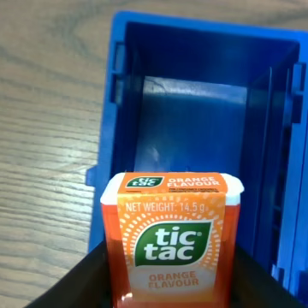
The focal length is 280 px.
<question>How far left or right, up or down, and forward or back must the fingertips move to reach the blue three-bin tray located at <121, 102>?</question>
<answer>1.0 inches left / 1.4 inches up / 2.6 inches forward</answer>
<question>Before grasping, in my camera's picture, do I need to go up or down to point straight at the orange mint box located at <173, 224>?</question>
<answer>up</answer>
